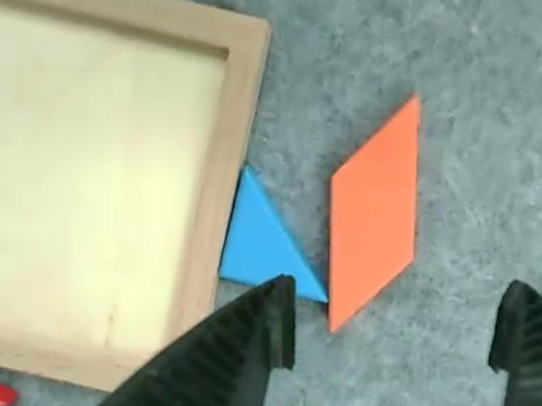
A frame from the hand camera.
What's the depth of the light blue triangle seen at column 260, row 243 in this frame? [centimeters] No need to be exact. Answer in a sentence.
The light blue triangle seen at column 260, row 243 is at a depth of 18 centimeters.
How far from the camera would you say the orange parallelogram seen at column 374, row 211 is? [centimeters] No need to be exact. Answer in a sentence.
In this image, the depth of the orange parallelogram seen at column 374, row 211 is roughly 17 centimeters.
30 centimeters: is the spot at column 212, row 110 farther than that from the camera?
Nope.
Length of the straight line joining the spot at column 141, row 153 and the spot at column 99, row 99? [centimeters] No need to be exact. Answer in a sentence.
Taking depth into account, the spot at column 141, row 153 and the spot at column 99, row 99 are 2 centimeters apart.
